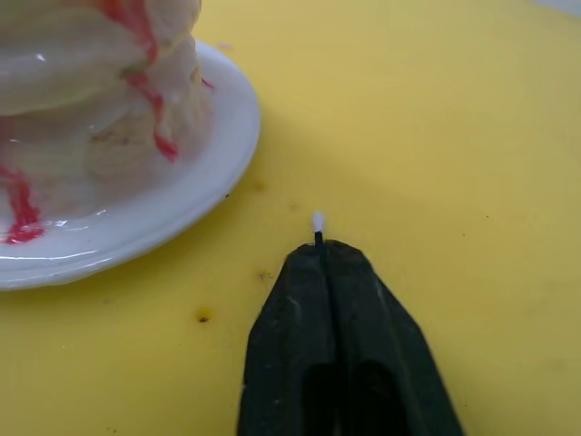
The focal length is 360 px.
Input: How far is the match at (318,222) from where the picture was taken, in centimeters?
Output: 11.2 cm
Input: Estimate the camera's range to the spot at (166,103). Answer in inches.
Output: 3.4 in
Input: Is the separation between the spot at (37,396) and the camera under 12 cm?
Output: yes
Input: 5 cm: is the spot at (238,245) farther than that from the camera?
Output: yes
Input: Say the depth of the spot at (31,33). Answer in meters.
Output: 0.060 m
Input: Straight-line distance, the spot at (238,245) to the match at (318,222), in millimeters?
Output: 26 mm
